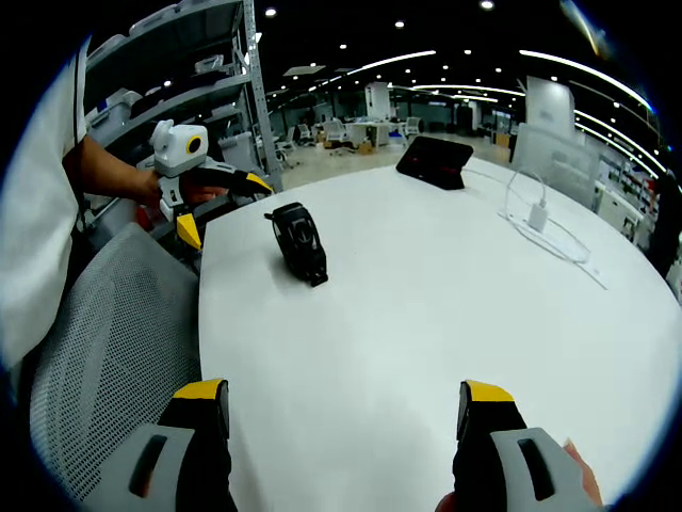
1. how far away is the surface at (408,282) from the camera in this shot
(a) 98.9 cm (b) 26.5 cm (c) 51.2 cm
(b) 26.5 cm
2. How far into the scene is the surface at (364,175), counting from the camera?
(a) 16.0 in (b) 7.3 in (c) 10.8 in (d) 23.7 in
(d) 23.7 in
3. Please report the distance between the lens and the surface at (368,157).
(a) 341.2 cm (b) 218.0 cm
(a) 341.2 cm
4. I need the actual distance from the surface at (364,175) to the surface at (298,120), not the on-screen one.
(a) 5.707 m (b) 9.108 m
(a) 5.707 m
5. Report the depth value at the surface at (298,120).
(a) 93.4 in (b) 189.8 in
(b) 189.8 in
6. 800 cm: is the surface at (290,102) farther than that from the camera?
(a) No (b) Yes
(a) No
